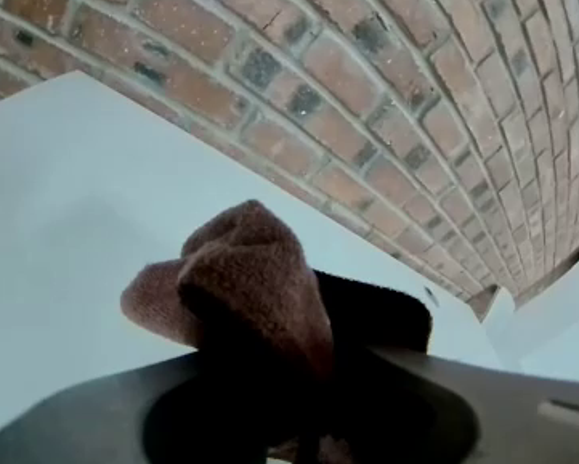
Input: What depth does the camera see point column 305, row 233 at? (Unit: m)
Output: Roughly 0.318 m from the viewpoint.
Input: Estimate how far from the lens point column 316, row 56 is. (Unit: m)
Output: It's 0.237 m away.
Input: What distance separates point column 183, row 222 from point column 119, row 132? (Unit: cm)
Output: Close to 11.9 cm.
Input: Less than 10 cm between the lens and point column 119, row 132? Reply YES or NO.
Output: NO
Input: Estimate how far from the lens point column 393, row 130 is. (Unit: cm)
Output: Somewhere near 31.0 cm.
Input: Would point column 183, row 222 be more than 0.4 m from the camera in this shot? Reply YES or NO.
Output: NO
